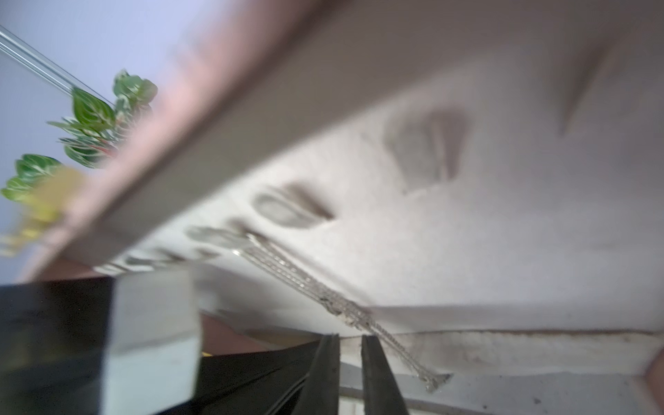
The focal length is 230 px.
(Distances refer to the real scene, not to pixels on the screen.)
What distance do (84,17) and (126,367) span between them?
0.648 metres

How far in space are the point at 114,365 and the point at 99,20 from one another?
63.0 cm

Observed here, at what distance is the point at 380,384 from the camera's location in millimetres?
68

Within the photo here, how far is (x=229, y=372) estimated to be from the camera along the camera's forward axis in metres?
0.134

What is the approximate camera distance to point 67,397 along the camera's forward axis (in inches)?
2.42

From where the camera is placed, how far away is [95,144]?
0.361 m

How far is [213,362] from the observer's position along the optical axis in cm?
13.4

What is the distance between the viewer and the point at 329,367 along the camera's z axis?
0.074 meters

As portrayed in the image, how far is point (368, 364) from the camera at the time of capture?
75 millimetres

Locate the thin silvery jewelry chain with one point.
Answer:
(309, 284)

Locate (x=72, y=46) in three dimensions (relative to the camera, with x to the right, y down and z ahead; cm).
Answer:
(-53.6, -30.1, 46.2)

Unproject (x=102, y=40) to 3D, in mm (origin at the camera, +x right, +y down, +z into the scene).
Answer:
(-460, -302, 447)

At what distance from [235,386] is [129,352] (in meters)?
0.087

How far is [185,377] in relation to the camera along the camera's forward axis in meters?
0.071

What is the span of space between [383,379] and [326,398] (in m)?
0.018
